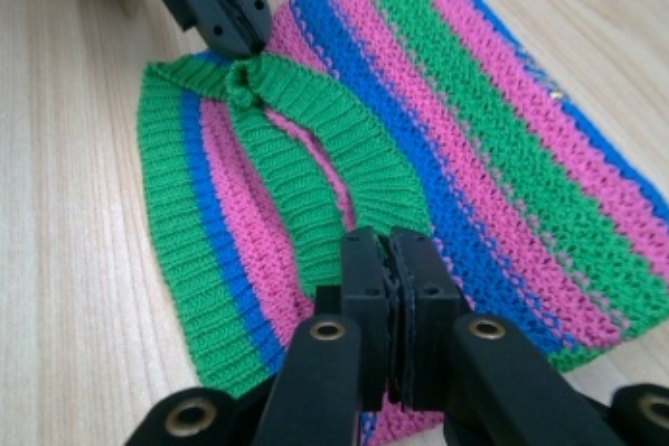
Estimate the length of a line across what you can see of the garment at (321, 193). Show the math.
Physical span: about 14.1 cm
Endpoints: (148, 206), (630, 170)
Span in pixels = sqrt((630 - 148)^2 + (206 - 170)^2) = 483 px
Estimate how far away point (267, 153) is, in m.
0.14
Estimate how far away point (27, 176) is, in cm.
14.6
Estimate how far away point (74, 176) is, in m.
0.15
